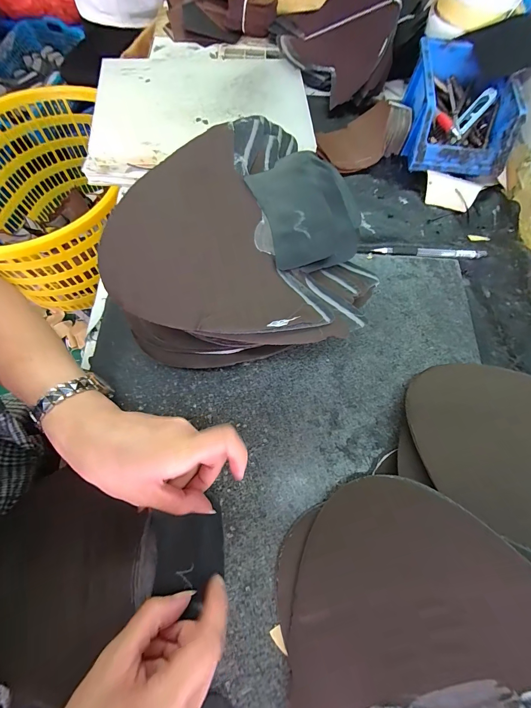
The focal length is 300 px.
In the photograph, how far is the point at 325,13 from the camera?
494 millimetres

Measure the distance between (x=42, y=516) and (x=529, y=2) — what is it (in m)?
0.80

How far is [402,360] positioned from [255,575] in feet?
0.79

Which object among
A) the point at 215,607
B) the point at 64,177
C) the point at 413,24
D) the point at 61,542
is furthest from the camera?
the point at 64,177

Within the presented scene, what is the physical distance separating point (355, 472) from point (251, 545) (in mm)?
110

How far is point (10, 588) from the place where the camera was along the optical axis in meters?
0.23

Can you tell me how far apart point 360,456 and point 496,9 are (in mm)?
596

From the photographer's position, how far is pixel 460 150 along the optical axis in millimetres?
384

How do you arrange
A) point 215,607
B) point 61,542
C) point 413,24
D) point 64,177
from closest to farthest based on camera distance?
point 215,607
point 61,542
point 413,24
point 64,177

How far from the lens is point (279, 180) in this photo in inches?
10.05

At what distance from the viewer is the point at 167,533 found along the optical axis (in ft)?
0.82

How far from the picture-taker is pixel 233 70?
0.43 metres

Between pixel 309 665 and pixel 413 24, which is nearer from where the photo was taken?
pixel 309 665

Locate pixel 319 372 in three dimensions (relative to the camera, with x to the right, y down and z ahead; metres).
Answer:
(0.056, 0.019, 0.306)

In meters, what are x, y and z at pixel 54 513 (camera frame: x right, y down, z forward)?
(-0.179, 0.135, 0.251)

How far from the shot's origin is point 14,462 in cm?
28.3

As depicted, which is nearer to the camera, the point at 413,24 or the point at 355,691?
the point at 355,691

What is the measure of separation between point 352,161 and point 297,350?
29.5cm

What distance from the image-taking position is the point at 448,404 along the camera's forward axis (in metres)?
0.28

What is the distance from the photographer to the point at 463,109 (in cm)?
39.6

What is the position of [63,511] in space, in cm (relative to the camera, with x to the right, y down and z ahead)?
(-17.1, 13.4, 25.3)

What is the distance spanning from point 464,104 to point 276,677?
2.148ft

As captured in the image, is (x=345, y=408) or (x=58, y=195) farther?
(x=58, y=195)
